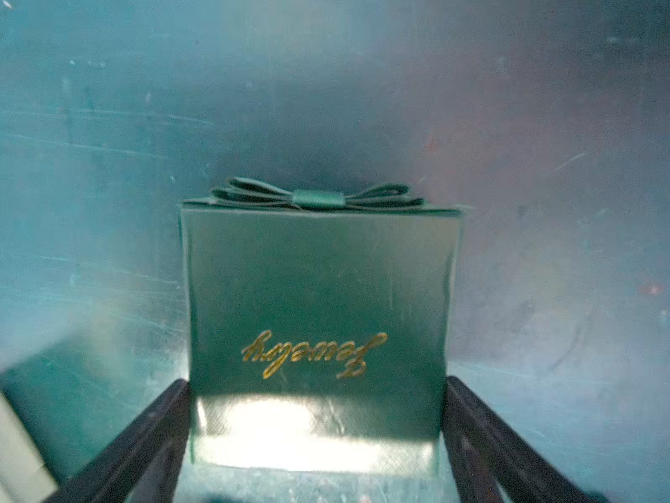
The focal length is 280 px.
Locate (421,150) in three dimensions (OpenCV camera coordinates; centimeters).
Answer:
(2.9, -3.3, 10.1)

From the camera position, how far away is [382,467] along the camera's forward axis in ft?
0.293

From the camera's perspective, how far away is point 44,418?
10.9 centimetres

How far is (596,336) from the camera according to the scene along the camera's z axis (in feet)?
0.387

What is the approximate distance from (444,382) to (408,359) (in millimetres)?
14

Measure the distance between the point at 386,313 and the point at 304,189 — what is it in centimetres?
4.9

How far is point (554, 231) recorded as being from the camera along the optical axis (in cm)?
11.0

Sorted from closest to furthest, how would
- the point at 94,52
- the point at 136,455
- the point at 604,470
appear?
the point at 136,455 → the point at 94,52 → the point at 604,470

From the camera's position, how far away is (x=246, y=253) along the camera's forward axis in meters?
0.078

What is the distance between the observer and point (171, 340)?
106 mm

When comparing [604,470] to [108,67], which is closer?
[108,67]

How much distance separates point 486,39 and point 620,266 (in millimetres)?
90

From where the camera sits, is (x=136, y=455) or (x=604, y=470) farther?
(x=604, y=470)

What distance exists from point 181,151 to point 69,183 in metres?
0.044

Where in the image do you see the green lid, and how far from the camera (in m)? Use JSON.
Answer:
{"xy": [315, 305], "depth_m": 0.081}

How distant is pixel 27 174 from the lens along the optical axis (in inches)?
3.61

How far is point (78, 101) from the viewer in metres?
0.089

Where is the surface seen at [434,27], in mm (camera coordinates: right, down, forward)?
(32, -69, 94)
